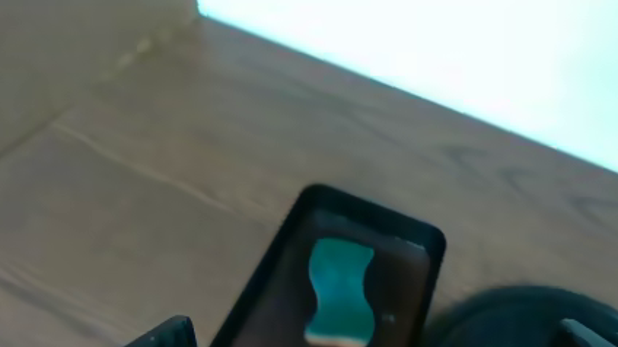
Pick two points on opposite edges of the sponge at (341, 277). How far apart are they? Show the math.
Actual size ≈ 11.7 cm
Edge pixels: (338, 345), (343, 240)
Apparent size = √((343 − 338)² + (345 − 240)²) = 105 px
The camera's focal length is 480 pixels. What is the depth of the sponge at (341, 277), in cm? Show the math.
Distance = focal length × actual size ÷ apparent size = 480 × 11.7 ÷ 105 = 53.5 cm
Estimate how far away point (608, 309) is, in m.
0.563
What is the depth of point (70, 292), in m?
0.489
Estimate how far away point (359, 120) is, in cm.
72.9
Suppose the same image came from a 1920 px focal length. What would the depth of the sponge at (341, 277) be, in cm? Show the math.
Distance = focal length × actual size ÷ apparent size = 1920 × 11.7 ÷ 105 = 213.9 cm
